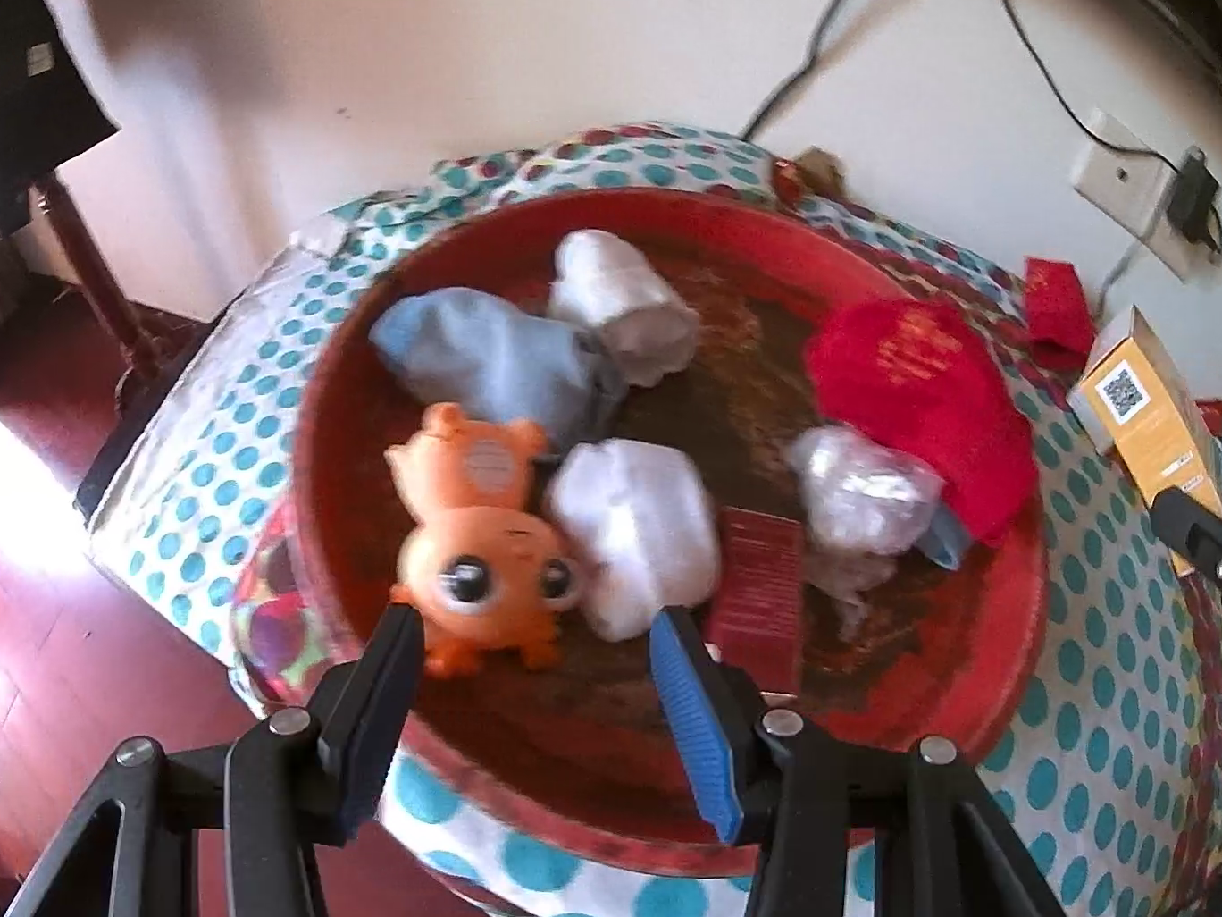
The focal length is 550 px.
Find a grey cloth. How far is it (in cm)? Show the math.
Location: (456, 344)
Endpoints: (377, 320), (616, 407)
Size in the image = sqrt((616 - 377)^2 + (407 - 320)^2) = 254 px
Actual size ≈ 10.4 cm
Depth = focal length * actual size / size in the image = 550 * 10.4 / 254 = 22.5 cm
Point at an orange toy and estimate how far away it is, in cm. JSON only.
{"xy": [456, 461], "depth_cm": 16.8}
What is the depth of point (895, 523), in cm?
16.3
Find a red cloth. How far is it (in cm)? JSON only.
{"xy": [899, 369], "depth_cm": 15.6}
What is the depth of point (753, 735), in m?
0.072
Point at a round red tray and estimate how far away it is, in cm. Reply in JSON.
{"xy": [566, 752], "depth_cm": 15.9}
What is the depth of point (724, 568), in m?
0.164
